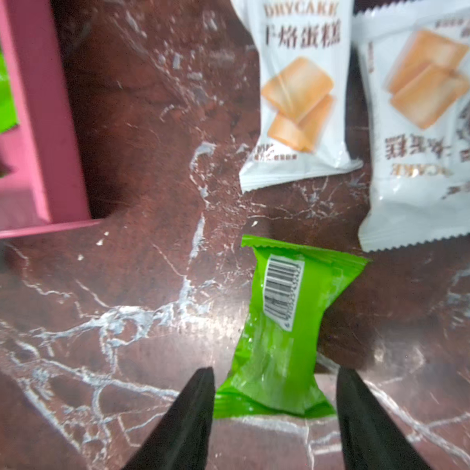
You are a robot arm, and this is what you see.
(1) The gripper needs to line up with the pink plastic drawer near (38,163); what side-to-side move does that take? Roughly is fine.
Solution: Estimate: 9 cm to the left.
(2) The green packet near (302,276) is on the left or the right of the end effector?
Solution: right
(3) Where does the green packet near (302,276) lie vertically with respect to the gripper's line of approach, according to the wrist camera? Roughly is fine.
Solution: That's 3 cm up, gripper frame.
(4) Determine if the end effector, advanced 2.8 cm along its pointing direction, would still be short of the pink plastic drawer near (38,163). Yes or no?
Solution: Yes
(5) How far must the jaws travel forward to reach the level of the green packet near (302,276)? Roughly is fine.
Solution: Roughly 2 cm ahead of the tips.
